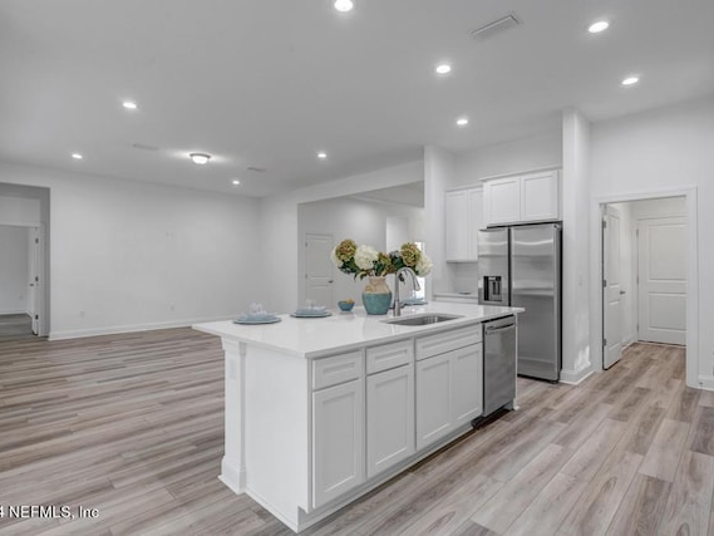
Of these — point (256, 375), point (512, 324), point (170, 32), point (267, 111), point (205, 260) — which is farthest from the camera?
point (205, 260)

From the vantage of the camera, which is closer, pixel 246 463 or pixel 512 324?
pixel 246 463

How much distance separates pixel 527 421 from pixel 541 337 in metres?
1.47

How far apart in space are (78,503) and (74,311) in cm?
612

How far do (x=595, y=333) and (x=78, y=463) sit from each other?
511cm

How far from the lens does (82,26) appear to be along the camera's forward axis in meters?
2.86

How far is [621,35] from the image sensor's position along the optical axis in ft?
9.81

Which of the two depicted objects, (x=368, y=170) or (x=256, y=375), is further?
(x=368, y=170)

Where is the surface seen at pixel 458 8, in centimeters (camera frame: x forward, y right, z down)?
(268, 67, -170)

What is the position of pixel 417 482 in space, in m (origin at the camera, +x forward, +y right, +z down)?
(2.35, 0.35, 1.24)

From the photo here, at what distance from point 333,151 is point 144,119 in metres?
2.48

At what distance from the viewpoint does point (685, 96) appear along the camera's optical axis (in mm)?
4077

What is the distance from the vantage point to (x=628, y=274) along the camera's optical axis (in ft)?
20.3

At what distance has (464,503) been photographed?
7.04 ft

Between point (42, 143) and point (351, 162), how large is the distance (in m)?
4.35

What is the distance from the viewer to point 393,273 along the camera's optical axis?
3.09 meters

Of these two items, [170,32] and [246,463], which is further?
[170,32]

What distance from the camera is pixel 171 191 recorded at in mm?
8407

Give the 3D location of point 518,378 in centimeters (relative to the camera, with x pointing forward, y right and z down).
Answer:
(464, 184, 126)

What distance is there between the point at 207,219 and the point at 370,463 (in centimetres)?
787

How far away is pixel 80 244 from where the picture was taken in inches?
285

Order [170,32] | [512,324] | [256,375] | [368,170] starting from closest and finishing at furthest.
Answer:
[256,375] → [170,32] → [512,324] → [368,170]

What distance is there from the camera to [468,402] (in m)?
2.94
